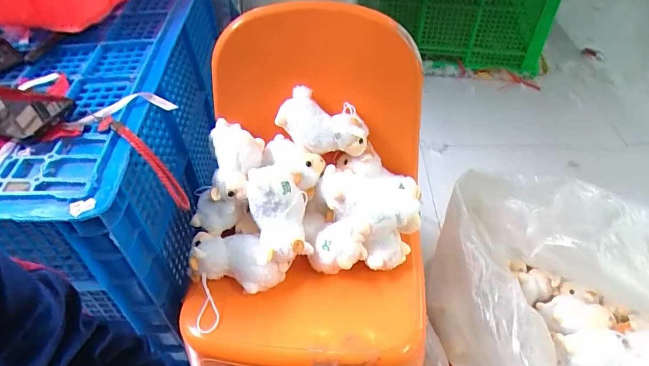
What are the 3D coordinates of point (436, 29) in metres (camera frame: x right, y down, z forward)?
(0.368, -0.504, 1.392)

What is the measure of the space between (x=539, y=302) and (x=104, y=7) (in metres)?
0.868

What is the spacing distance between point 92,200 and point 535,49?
4.863 feet

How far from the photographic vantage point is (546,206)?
752mm

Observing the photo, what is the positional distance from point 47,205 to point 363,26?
16.04 inches

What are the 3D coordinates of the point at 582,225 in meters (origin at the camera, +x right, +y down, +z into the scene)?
(0.410, 0.068, 0.672)

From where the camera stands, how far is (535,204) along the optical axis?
0.764 m

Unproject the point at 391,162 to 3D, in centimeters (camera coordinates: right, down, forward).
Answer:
(13.3, -4.0, 83.9)

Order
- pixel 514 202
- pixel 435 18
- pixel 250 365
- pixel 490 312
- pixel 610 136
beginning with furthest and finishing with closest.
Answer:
pixel 435 18 → pixel 610 136 → pixel 514 202 → pixel 490 312 → pixel 250 365

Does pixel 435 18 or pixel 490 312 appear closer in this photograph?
pixel 490 312

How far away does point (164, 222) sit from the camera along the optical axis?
0.594m

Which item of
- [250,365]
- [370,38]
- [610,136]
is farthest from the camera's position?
[610,136]

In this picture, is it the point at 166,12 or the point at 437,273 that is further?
the point at 437,273

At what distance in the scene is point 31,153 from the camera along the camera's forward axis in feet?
1.501

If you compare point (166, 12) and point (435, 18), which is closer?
point (166, 12)

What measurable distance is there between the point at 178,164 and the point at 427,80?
3.598ft

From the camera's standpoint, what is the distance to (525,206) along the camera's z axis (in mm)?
766

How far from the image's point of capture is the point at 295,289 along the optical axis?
0.583 m

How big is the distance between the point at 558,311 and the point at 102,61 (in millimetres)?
833

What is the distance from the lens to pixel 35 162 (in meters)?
0.447

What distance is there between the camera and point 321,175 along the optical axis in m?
0.599

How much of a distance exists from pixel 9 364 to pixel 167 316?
0.373 metres

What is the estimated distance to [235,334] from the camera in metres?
0.534
